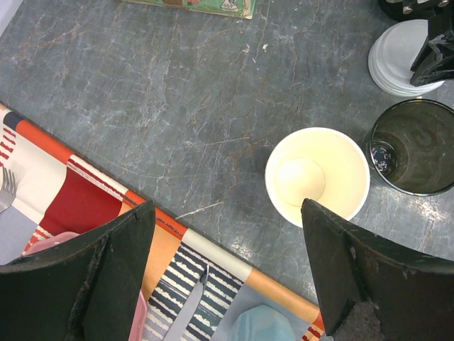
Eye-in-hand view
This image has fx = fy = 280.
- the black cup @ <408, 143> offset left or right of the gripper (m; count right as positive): 0.206
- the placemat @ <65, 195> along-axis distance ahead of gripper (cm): 13.5
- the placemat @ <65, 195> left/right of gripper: left
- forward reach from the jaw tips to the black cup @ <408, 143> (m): 0.145
